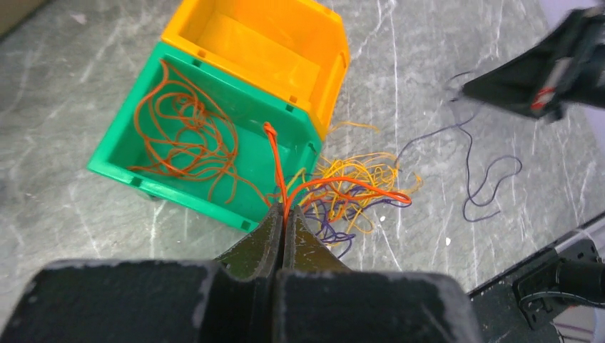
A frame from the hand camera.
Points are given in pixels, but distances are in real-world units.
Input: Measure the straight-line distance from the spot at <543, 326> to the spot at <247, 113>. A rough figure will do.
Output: 50 cm
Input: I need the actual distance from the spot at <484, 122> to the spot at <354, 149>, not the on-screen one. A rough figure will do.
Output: 25 cm
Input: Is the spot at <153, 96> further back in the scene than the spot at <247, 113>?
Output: no
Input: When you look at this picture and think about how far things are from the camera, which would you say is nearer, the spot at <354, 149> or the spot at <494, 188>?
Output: the spot at <354, 149>
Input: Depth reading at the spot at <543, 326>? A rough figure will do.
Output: 44 cm
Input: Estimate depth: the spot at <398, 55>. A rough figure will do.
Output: 45 cm
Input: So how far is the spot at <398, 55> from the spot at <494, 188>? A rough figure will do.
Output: 25 cm
